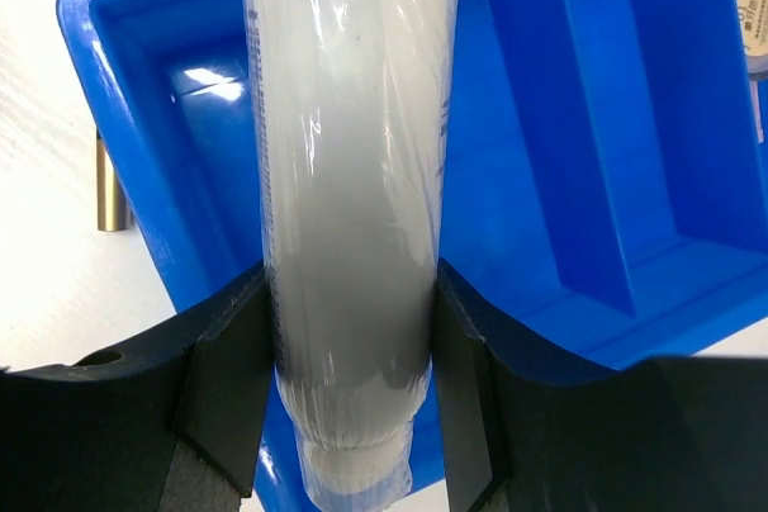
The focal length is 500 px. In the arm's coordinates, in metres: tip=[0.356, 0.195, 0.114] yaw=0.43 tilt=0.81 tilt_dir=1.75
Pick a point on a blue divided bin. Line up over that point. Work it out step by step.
Blue divided bin: pixel (606, 204)
Spot straight below the gripper: (354, 268)
Offset right in the picture ≈ 0.121 m
Offset up in the picture ≈ 0.012 m
Picture right, in the arm's axes = (cos(yaw), sin(yaw)) = (cos(0.43), sin(0.43)) = (0.909, 0.417)
Picture up, in the arm's axes = (-sin(yaw), cos(yaw)) = (-0.417, 0.909)
Move = offset right · picture right + offset up · picture up = 0.121 · (0.909, 0.417) + 0.012 · (-0.417, 0.909) = (0.105, 0.061) m
New position = tip + move = (0.356, 0.195) + (0.105, 0.061) = (0.461, 0.256) m
Distance to move = √(0.105² + 0.061²) = 0.121 m
Lined up before the move (within 0.02 m)? 0.121 ≥ 0.02, so no
